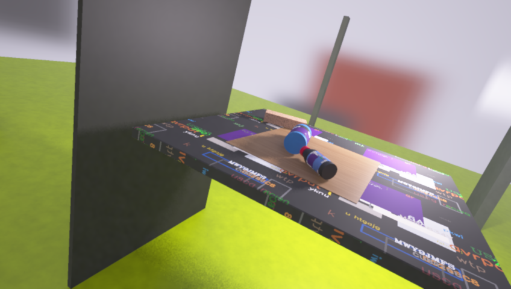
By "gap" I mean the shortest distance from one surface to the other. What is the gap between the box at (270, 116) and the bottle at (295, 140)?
9.3 cm
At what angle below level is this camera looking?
19°
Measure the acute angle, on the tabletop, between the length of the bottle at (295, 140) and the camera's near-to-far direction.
13°
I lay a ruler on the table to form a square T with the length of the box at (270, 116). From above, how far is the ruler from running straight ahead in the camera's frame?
7°
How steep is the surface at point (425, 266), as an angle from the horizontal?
0°
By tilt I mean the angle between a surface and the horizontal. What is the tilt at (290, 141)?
90°
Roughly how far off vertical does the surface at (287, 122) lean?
1°
